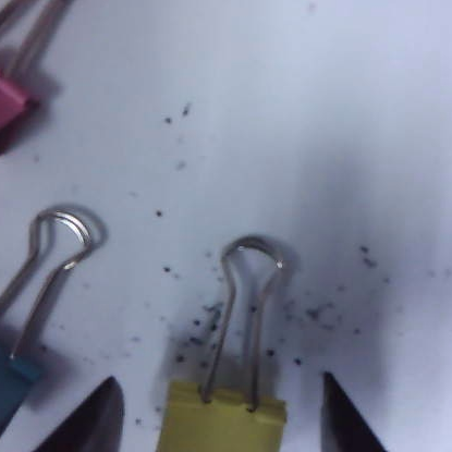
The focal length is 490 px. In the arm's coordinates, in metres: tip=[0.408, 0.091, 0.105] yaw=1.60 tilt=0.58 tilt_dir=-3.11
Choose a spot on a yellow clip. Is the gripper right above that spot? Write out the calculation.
Yellow clip: at (224, 413)
Spot straight below the gripper: (234, 353)
Gap right in the picture ≈ -0.001 m
Gap up in the picture ≈ -0.010 m
Picture right, in the arm's axes = (cos(yaw), sin(yaw)) = (cos(1.60), sin(1.60)) = (-0.029, 1.000)
Picture up, in the arm's axes = (-sin(yaw), cos(yaw)) = (-1.000, -0.029)
Move = gap right · picture right + gap up · picture up = -0.001 · (-0.029, 1.000) + (-0.010) · (-1.000, -0.029) = (0.010, -0.001) m
Target = tip + move = (0.408, 0.091) + (0.010, -0.001) = (0.418, 0.090) m
Length of the move = √(0.010² + (-0.001)²) = 0.010 m
Lined up (within 0.02 m)? 0.010 < 0.02, so yes
